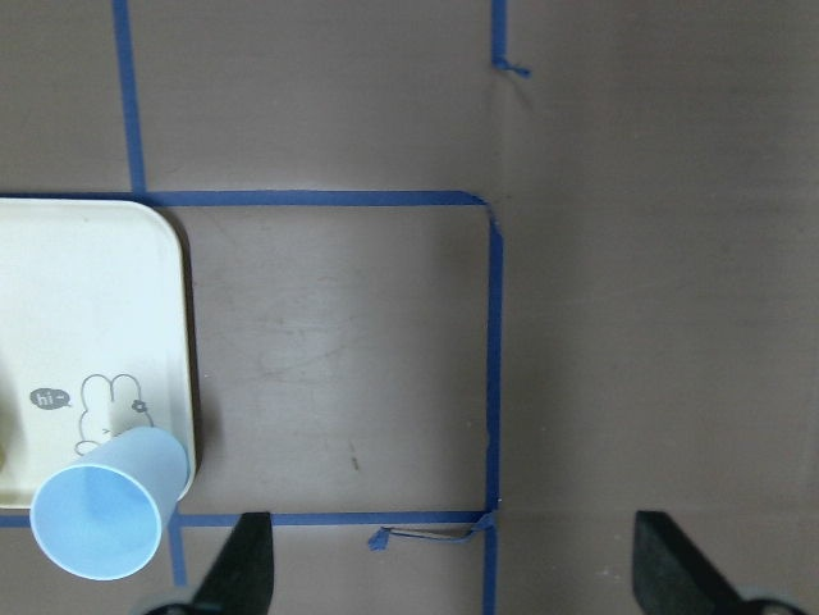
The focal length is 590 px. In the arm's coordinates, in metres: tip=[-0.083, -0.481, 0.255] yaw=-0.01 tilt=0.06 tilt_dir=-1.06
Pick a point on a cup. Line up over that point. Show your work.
Cup: at (100, 511)
Going straight down, the gripper lands at: (422, 331)
Gap right in the image ~ -0.224 m
Gap up in the image ~ -0.114 m
Image right, in the arm's axes = (cos(yaw), sin(yaw)) = (cos(-0.01), sin(-0.01)) = (1.000, -0.010)
Image up, in the arm's axes = (-sin(yaw), cos(yaw)) = (0.010, 1.000)
Move = gap right * image right + gap up * image up = -0.224 * (1.000, -0.010) + (-0.114) * (0.010, 1.000) = (-0.225, -0.112) m
Target = tip + move = (-0.083, -0.481) + (-0.225, -0.112) = (-0.308, -0.593) m
Distance to move = sqrt((-0.225)**2 + (-0.112)**2) = 0.251 m
Already lined up (within 0.02 m)? 0.251 >= 0.02, so no
